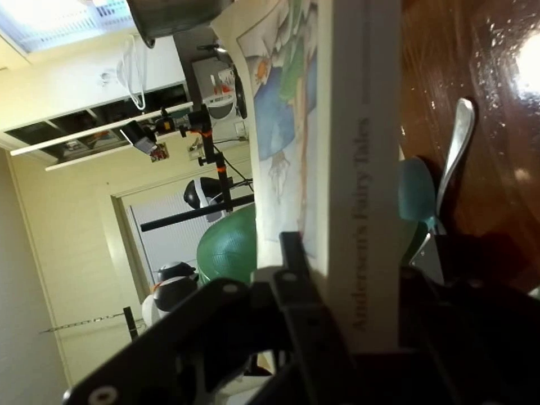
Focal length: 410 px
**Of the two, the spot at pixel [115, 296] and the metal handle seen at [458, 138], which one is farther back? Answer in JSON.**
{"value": "spot at pixel [115, 296]"}

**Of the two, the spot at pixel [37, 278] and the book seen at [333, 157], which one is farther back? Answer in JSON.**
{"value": "spot at pixel [37, 278]"}

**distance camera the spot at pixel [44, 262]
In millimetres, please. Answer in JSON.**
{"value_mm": 2902}

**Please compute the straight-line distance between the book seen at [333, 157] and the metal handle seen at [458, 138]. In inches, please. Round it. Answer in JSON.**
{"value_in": 13}

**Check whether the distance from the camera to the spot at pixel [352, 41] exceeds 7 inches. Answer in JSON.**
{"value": false}

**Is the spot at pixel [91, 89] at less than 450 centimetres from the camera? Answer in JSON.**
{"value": true}

